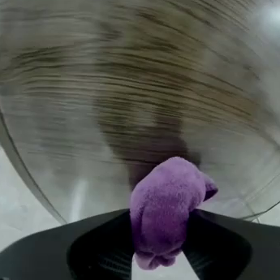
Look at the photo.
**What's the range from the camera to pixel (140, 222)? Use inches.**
~2.9 in.

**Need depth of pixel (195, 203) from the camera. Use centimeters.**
~7.2 cm.

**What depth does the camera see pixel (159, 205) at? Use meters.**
~0.070 m.

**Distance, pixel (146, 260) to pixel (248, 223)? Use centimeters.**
~8.2 cm.

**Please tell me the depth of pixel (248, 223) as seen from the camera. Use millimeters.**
~42 mm.

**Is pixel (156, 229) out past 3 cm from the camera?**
Yes.

